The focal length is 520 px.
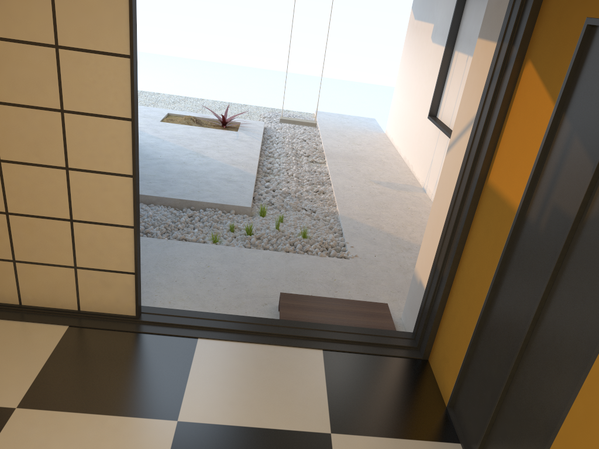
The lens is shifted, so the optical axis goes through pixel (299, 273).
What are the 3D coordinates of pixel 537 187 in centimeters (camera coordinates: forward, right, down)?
(192, 89, -32)

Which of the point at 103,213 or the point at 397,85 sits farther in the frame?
the point at 397,85

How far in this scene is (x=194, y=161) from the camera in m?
5.50

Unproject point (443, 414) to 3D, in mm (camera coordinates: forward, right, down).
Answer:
(2457, 683, 671)

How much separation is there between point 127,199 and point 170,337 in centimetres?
74

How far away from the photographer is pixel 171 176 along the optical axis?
5.02 m

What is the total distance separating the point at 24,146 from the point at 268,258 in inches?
76.0

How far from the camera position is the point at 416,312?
122 inches

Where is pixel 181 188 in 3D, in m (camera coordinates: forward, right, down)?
(4.77, -1.09, -0.78)

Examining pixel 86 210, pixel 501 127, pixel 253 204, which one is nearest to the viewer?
pixel 501 127

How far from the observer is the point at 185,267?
11.9 feet

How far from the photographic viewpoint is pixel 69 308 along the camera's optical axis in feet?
8.98

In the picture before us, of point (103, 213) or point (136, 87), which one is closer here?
point (136, 87)

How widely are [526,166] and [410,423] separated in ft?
4.00

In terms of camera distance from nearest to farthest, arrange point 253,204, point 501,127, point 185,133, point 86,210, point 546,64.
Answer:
point 546,64 → point 501,127 → point 86,210 → point 253,204 → point 185,133

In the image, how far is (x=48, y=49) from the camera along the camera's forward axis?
6.99ft

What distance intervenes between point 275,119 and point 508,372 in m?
6.83

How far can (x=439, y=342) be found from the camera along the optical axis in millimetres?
2685

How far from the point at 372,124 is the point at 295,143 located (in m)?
2.21

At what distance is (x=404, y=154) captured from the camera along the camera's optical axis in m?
6.92

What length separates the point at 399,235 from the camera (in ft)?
15.2

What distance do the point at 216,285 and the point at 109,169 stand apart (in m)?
1.27

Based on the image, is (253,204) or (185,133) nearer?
(253,204)
